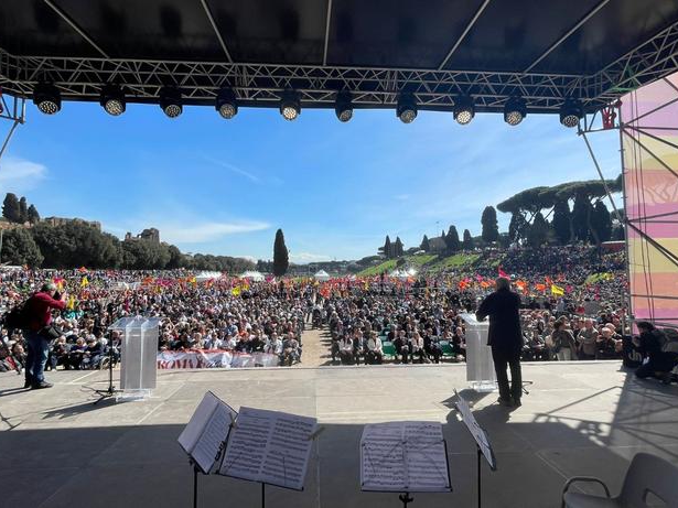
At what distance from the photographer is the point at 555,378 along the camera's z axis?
6.64 meters

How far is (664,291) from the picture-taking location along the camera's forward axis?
8.32m

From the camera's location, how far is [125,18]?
534cm

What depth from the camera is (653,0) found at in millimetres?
5185

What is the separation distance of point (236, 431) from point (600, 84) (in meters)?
8.18

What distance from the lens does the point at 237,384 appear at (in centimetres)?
635

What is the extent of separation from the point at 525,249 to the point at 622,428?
7267cm

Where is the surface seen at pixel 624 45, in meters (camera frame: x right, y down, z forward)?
(4.52, -3.30, 6.20)

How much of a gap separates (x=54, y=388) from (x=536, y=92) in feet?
31.9

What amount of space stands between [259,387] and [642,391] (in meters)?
5.82

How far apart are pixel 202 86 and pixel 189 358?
22.4ft

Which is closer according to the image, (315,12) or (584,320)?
(315,12)

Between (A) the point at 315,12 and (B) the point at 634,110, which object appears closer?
(A) the point at 315,12

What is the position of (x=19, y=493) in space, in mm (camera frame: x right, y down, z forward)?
(-2564, 1918, 3110)

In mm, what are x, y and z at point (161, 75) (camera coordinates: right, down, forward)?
(-3051, -3064, 6673)

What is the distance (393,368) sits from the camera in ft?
24.1

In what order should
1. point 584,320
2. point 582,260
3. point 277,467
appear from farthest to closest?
point 582,260
point 584,320
point 277,467

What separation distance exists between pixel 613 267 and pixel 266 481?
52009mm

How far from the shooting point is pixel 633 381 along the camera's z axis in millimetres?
6414

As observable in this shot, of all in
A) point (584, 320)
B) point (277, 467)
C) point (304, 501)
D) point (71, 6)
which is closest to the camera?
point (277, 467)

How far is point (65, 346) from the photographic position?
10.9 m

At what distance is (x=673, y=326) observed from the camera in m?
6.88

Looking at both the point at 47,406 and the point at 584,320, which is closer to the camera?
the point at 47,406
